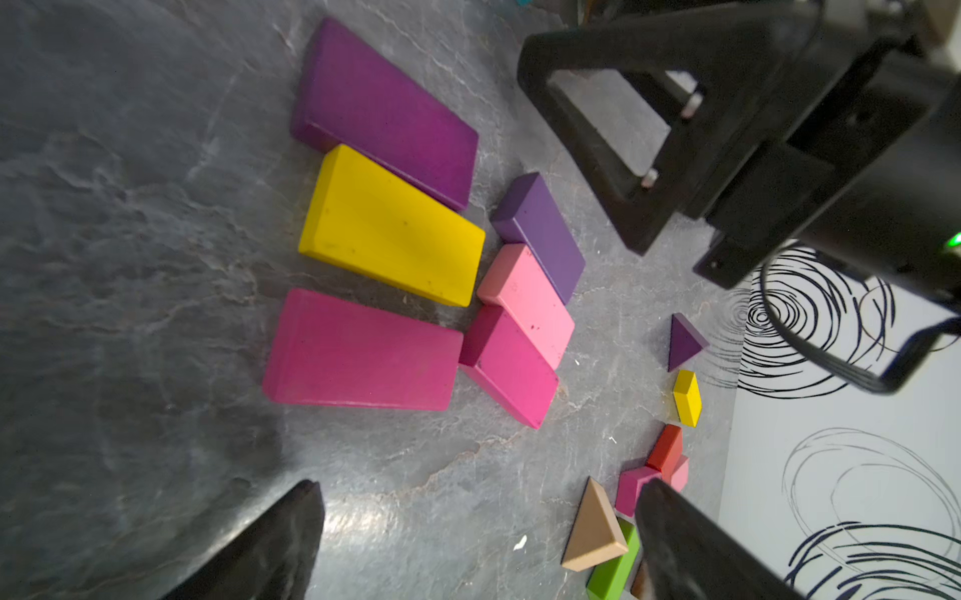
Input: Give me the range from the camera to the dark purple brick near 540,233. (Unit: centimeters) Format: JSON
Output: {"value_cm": 16.0}
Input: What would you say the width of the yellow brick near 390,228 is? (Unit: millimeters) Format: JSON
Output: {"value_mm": 31}
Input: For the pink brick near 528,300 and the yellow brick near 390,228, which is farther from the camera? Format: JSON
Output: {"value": "pink brick"}
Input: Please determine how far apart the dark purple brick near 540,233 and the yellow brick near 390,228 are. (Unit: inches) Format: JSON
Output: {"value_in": 3.1}
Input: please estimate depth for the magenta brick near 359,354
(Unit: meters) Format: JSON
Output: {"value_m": 0.102}
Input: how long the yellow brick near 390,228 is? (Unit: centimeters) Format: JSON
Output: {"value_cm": 6.1}
